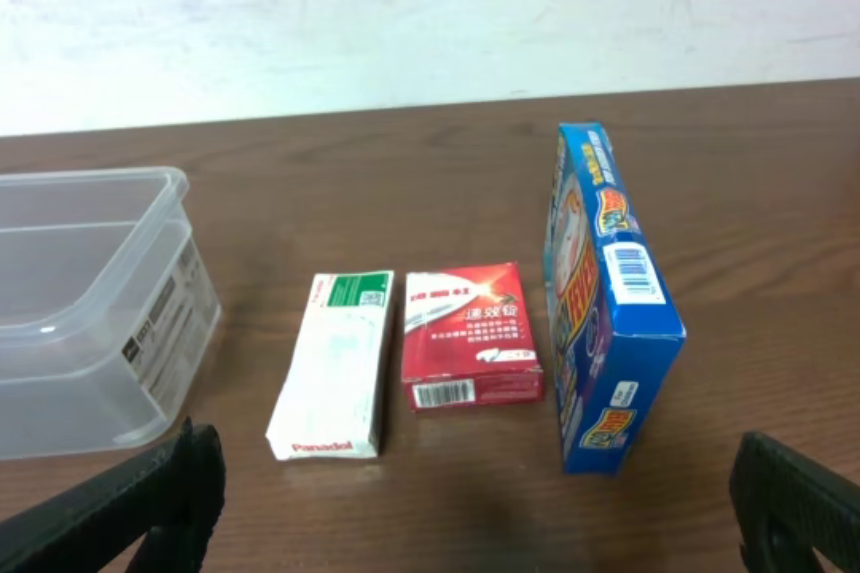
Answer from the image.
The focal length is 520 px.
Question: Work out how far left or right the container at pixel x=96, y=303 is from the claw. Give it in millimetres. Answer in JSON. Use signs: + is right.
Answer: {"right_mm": -154}

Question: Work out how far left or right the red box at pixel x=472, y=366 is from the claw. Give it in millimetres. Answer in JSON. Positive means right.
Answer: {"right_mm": -3}

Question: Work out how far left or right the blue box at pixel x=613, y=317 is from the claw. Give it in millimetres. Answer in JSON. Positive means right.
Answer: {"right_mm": 48}

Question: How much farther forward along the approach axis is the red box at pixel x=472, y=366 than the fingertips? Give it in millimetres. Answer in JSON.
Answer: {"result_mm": 147}

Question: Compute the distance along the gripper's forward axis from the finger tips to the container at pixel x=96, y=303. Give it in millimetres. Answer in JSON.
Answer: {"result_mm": 112}

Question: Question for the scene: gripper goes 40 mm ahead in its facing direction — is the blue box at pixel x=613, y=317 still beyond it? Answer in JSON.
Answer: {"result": true}

